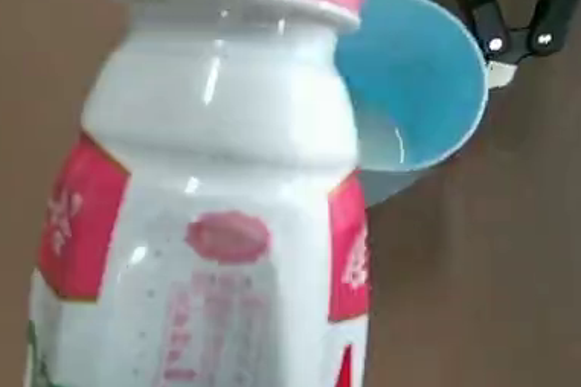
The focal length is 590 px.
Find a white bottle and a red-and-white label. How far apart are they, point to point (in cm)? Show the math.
White bottle: at (199, 334), depth ≈ 8.5 cm
Red-and-white label: at (90, 183), depth ≈ 8.6 cm
Difference across the image ≈ 2.7 cm
Depth difference = 8.6 − 8.5 = 0.1 cm
Straight-line distance = √(difference across the image² + depth difference²) = √(2.7² + 0.1²) = 2.7 cm
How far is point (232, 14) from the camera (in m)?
0.087
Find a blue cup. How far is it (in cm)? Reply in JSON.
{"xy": [412, 64], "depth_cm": 25.9}
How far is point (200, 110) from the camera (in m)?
0.085
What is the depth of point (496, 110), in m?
0.304
